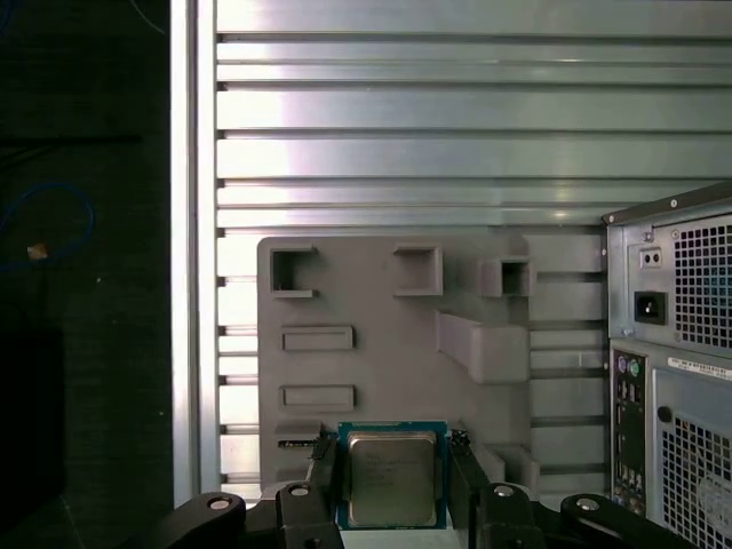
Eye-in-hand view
which is nearer, point (84, 410) or point (383, 380)
Answer in a sentence.
Comparing point (84, 410) with point (383, 380), the nearer to the camera is point (383, 380).
Could you check if point (532, 150) is closer to the camera than 20 centimeters?
no
Is point (587, 141) more than 20 centimeters from where the picture was taken?
yes
Point (612, 347) or point (153, 72), which one's closer? Answer in a sentence.
Comparing point (153, 72) and point (612, 347), the smaller distance from the camera belongs to point (612, 347).
Point (148, 438) is how far from the camera? Answer in a sentence.
In this image, the depth of point (148, 438) is roughly 117.4 centimeters.
